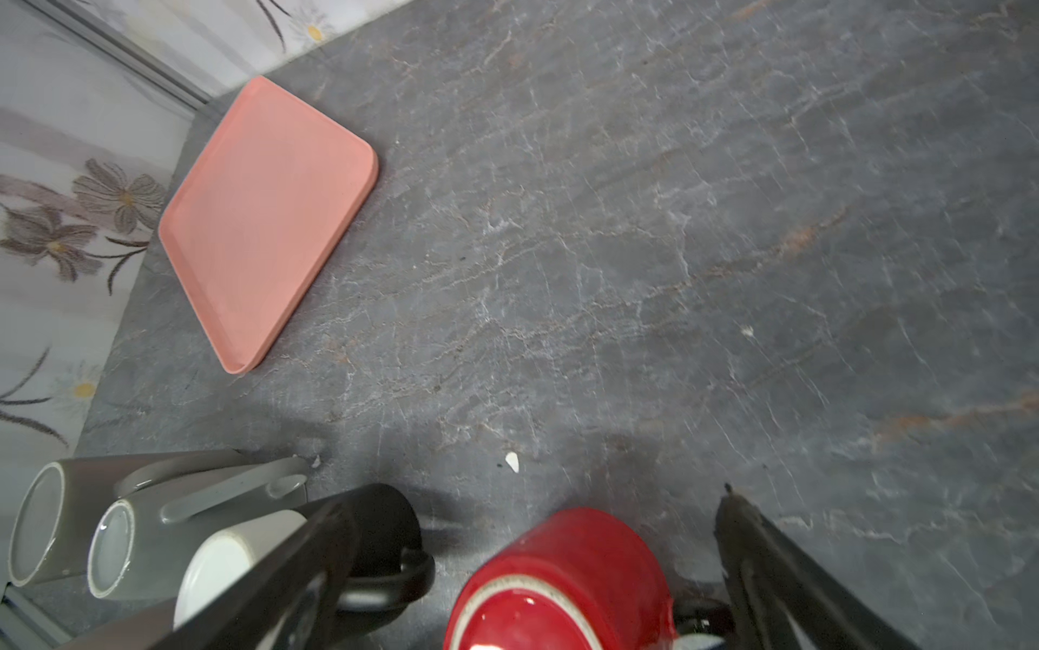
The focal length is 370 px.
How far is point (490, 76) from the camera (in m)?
0.351
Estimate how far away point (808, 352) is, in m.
0.195
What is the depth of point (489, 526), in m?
0.241
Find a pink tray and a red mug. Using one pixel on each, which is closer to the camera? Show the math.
Pink tray: at (276, 188), depth ~ 46.0 cm
Red mug: at (571, 587), depth ~ 13.5 cm
Compare the depths: 13.5 < 46.0
Answer: red mug
